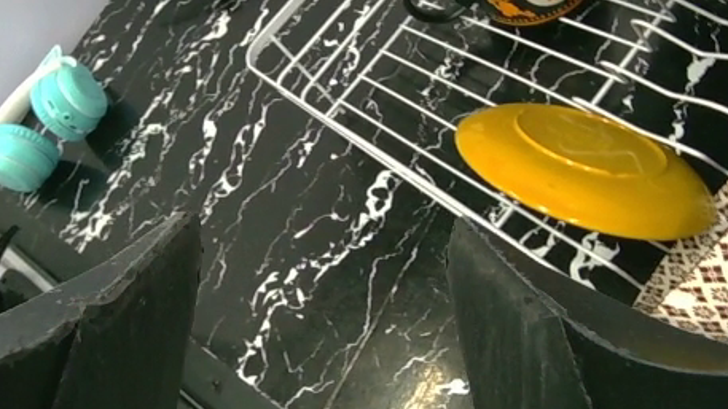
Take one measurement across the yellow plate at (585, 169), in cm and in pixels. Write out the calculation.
True size ≈ 14.8 cm
Edge pixels: (458, 122), (714, 218)
Size in pixels = √((714 - 458)² + (218 - 122)²) = 273 px
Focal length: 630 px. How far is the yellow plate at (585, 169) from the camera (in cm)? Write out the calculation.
Depth = focal length · true size / size in pixels = 630 · 14.8 / 273 = 34.2 cm
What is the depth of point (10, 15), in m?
0.791
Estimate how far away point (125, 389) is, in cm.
9.7
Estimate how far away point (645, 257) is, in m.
0.398
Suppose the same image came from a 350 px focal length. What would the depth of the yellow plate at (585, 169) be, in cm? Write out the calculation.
Depth = focal length · true size / size in pixels = 350 · 14.8 / 273 = 19.0 cm
